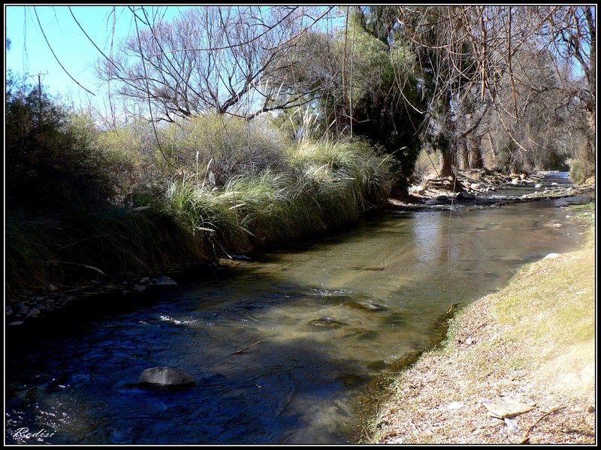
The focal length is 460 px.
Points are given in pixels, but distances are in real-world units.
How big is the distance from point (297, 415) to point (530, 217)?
389 inches

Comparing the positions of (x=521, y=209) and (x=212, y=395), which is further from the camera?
(x=521, y=209)

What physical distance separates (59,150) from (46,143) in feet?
0.70

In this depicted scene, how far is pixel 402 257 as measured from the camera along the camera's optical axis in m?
6.85

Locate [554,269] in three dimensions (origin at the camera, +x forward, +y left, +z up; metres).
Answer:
(4.32, -2.39, -0.42)

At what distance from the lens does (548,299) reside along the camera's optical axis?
11.5 feet

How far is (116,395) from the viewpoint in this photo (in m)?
2.89

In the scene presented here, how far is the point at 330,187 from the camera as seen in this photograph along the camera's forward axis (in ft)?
31.6

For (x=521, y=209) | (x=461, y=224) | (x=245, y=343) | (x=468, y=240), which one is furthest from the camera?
(x=521, y=209)

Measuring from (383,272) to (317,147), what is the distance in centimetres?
544

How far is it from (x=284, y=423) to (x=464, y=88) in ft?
8.50

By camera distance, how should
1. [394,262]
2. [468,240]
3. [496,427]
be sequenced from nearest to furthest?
[496,427], [394,262], [468,240]

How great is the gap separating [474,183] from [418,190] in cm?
611

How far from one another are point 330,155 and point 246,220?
3884 millimetres

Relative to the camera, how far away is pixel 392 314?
4391mm

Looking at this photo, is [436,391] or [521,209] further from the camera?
[521,209]

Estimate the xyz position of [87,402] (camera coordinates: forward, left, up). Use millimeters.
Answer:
(2805, 1297, -1082)

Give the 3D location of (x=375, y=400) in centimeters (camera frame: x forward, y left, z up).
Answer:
(282, -46, -108)

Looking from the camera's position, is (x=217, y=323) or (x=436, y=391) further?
(x=217, y=323)

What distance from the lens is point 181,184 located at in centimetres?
750

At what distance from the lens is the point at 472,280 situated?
5.44m

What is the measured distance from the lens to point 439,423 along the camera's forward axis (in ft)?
7.54

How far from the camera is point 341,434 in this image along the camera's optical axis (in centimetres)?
247
